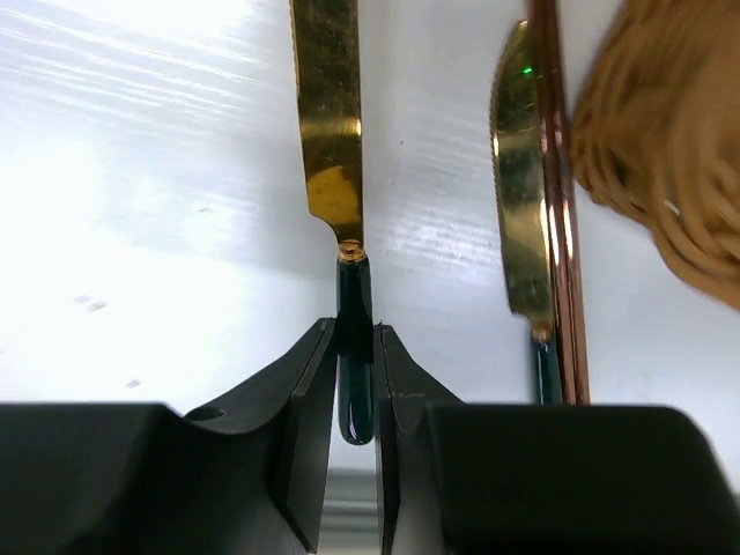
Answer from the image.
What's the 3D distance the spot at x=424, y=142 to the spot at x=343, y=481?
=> 17.5 cm
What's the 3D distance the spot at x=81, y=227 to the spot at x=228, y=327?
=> 5.9 cm
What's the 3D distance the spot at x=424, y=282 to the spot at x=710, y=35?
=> 10.7 cm
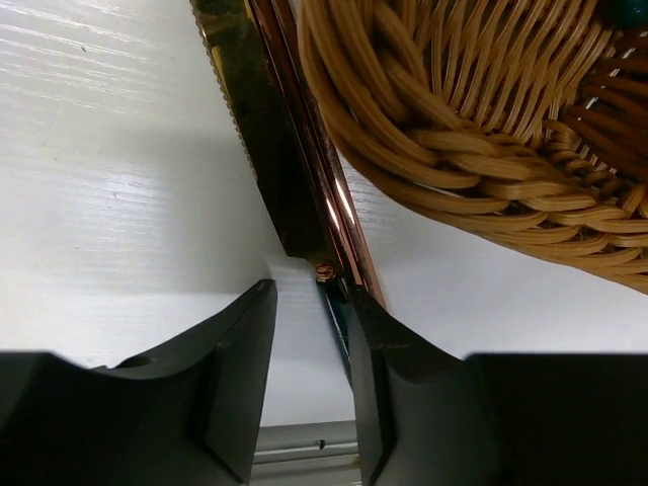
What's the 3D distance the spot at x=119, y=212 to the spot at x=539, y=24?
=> 13.6 cm
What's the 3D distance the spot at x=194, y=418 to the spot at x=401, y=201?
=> 4.9 cm
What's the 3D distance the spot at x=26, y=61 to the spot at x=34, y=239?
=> 5.1 cm
